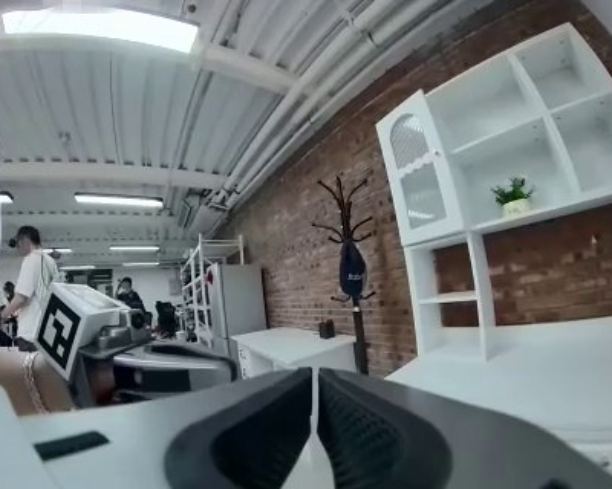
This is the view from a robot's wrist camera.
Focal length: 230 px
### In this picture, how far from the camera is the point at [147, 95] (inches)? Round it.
68 inches

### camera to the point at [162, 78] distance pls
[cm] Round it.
159 centimetres

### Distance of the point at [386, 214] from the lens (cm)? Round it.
144 centimetres

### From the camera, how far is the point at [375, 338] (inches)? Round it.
58 inches

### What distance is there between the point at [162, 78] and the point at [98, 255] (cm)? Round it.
427 centimetres

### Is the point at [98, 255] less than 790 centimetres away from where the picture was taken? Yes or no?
Yes

